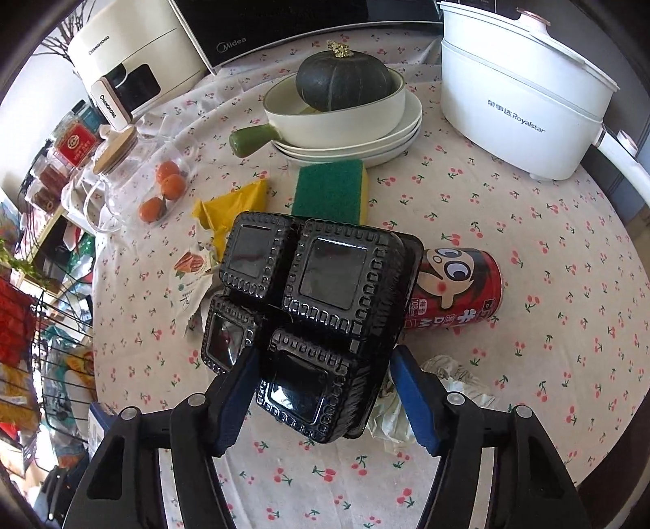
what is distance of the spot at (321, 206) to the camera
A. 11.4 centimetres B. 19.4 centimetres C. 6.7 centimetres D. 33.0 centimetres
B. 19.4 centimetres
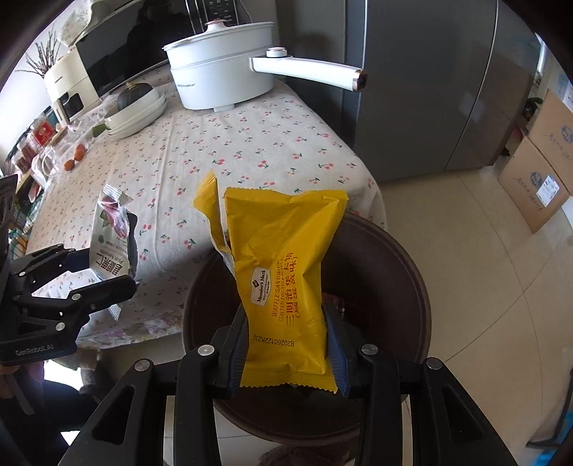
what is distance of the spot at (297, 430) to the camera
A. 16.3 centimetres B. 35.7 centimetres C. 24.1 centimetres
A. 16.3 centimetres
